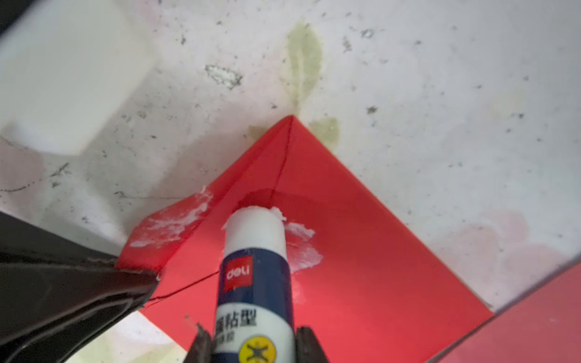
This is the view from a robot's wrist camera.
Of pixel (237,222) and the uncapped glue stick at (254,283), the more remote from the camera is pixel (237,222).
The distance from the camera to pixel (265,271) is 100 millimetres.
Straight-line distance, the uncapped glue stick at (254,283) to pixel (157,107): 76 millimetres.
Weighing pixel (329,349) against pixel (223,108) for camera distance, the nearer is pixel (223,108).
